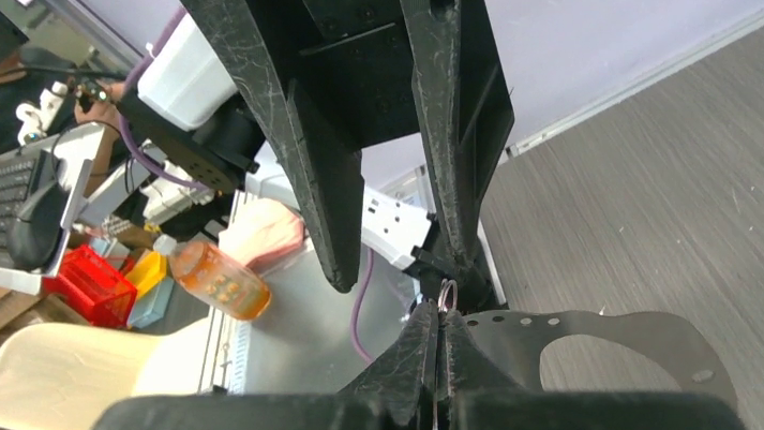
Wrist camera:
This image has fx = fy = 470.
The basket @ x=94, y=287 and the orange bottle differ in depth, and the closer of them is the orange bottle.
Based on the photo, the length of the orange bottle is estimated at 0.20 meters.
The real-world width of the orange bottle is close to 0.08 meters.
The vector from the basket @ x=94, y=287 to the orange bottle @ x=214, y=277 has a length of 2.45 meters.
